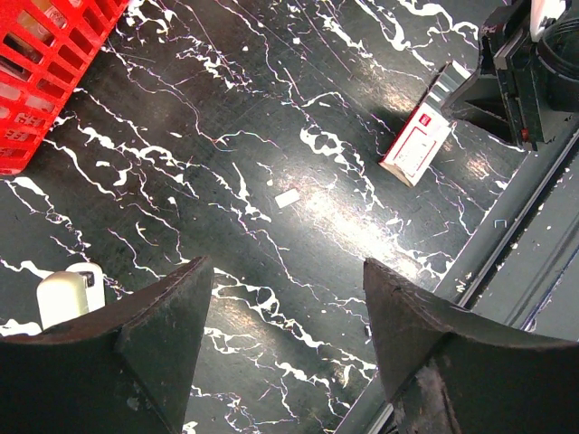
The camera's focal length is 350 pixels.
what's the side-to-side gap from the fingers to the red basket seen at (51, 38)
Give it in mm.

163 mm left

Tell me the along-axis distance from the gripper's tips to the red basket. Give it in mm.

167 mm

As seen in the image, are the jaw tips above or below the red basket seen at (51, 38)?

below

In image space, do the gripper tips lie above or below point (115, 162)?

below

